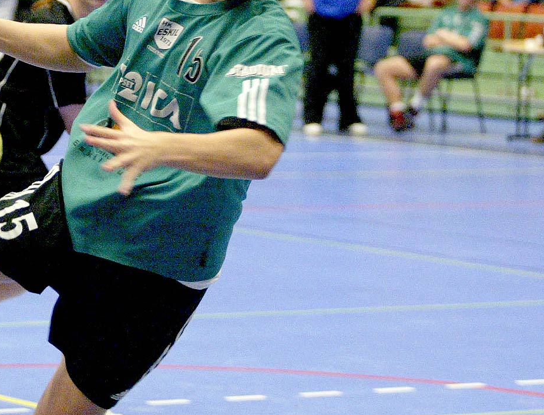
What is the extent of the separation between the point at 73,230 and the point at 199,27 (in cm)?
59

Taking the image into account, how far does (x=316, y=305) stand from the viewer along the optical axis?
337 inches

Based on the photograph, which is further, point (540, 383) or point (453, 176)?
point (453, 176)

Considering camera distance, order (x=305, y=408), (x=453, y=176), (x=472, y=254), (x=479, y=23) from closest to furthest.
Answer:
(x=305, y=408) → (x=472, y=254) → (x=453, y=176) → (x=479, y=23)

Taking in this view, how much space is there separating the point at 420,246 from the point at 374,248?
33cm

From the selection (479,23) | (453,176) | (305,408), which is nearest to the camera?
(305,408)

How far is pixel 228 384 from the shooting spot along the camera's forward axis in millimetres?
6775

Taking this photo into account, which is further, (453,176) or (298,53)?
(453,176)

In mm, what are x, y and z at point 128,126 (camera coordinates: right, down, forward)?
(-314, -176, 3561)

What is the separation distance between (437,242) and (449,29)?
722 centimetres

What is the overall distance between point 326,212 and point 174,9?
26.4 ft

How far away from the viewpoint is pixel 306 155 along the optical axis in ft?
52.0

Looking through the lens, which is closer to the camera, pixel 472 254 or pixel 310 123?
pixel 472 254

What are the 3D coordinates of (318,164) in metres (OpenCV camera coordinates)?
(0.42, -0.39, 15.09)

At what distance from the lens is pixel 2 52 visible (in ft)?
14.6

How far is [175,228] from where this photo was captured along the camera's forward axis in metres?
4.00

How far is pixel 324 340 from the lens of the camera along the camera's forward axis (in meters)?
7.71

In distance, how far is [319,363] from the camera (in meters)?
7.21

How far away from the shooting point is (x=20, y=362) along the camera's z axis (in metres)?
7.03

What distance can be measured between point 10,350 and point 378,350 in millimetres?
1684

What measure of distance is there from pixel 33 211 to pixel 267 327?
13.0ft

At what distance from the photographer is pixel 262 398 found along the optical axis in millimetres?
6555

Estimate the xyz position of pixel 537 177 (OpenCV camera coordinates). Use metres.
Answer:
(2.34, -0.26, 14.46)
